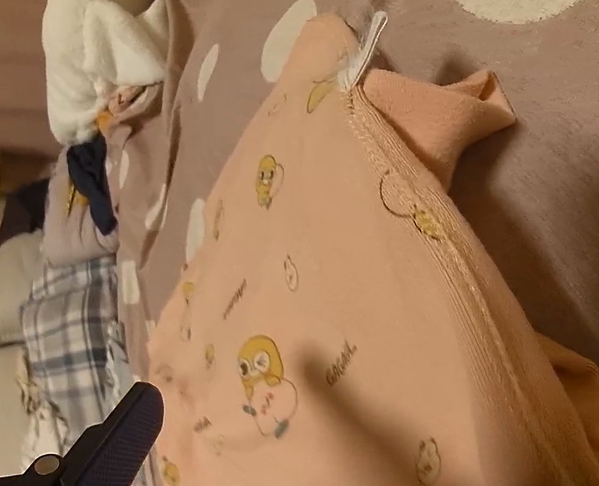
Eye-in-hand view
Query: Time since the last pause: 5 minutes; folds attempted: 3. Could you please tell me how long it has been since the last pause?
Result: It has been 5 minutes since the last pause.
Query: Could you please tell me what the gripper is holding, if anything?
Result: Nothing that can be seen.
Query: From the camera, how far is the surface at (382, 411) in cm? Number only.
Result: 9.5
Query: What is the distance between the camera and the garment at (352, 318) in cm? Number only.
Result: 10.8
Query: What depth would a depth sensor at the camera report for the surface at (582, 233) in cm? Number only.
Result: 7.0
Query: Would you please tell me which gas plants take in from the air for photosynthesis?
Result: Plants take in carbon dioxide for photosynthesis.
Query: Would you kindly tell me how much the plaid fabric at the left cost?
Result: I'm sorry, but the photo can't show what the plaid fabric cost.
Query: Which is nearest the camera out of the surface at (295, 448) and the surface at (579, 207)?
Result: surface at (579, 207)
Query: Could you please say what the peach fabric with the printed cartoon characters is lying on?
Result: It is lying on a brownish cover with pale spots.
